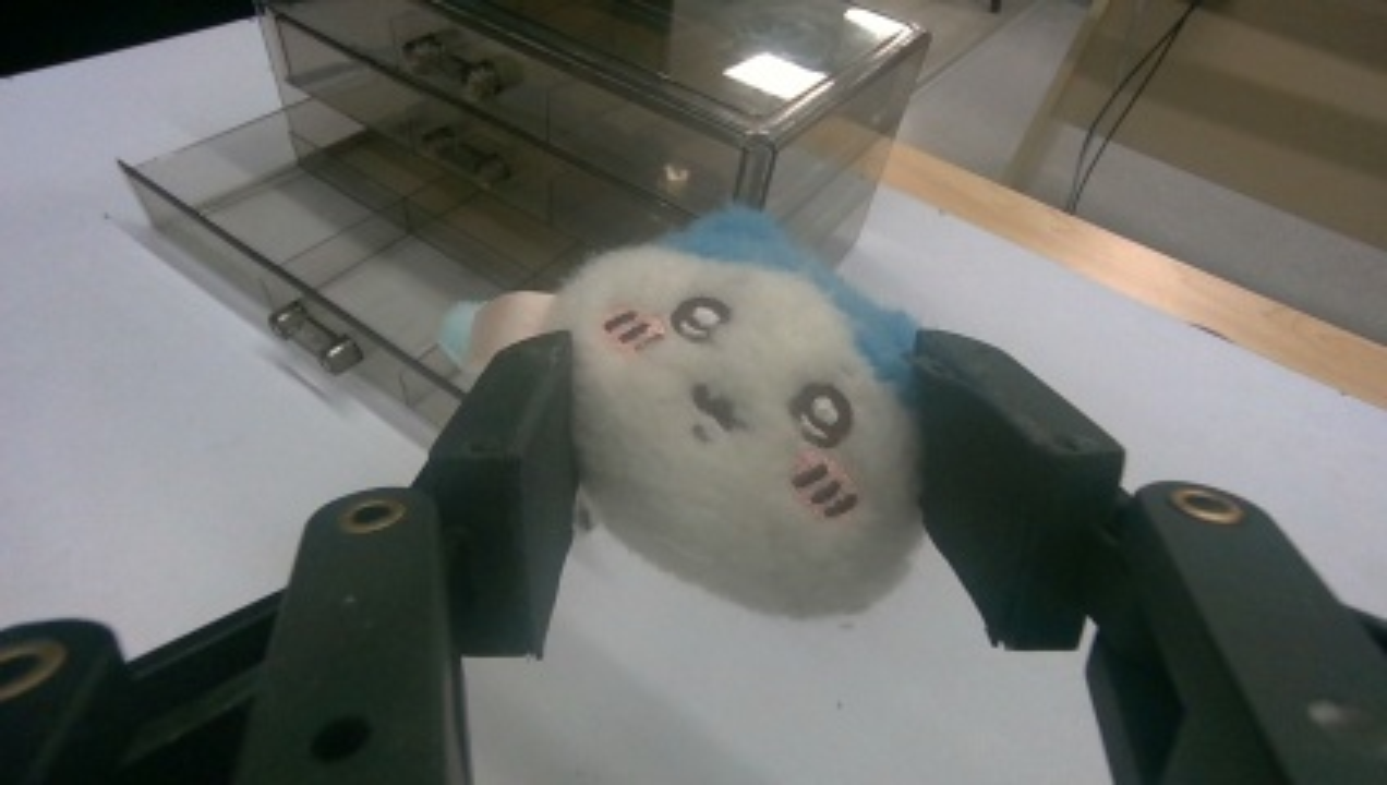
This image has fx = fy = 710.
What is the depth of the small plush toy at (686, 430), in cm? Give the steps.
Actual size ≈ 4.6 cm
Opposite edges: (614, 531), (808, 260)
Size in the image = sqrt((808 - 614)^2 + (531 - 260)^2) = 333 px
Distance = focal length * actual size / size in the image = 710 * 4.6 / 333 = 9.8 cm
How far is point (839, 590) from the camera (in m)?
0.090
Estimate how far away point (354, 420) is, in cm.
23.9
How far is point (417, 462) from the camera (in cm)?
23.1
